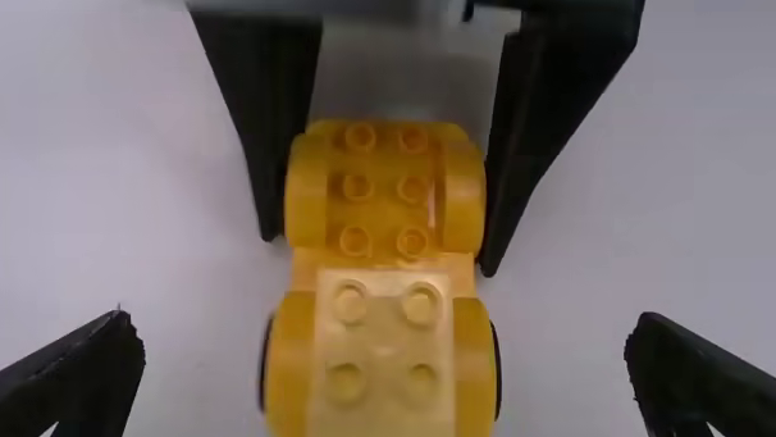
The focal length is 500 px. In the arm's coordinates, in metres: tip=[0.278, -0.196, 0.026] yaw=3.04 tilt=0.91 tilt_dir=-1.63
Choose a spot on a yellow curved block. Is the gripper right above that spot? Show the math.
Yellow curved block: pixel (382, 367)
Going straight down, the gripper lands at: (387, 355)
Gap right in the image ≈ -0.002 m
Gap up in the image ≈ -0.003 m
Image right, in the arm's axes = (cos(yaw), sin(yaw)) = (cos(3.04), sin(3.04)) = (-0.995, 0.101)
Image up, in the arm's axes = (-sin(yaw), cos(yaw)) = (-0.101, -0.995)
Move = gap right × image right + gap up × image up = -0.002 × (-0.995, 0.101) + (-0.003) × (-0.101, -0.995) = (0.002, 0.003) m
Goal = tip + move = (0.278, -0.196) + (0.002, 0.003) = (0.280, -0.193) m
Length of the move = √(0.002² + 0.003²) = 0.004 m
Lined up (within 0.02 m)? 0.004 < 0.02, so yes
